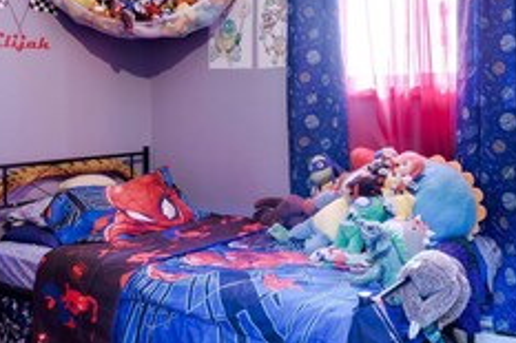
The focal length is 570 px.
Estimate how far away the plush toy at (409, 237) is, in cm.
224.8
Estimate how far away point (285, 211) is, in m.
3.045
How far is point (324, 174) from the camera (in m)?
3.011
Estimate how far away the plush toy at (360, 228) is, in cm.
248.4
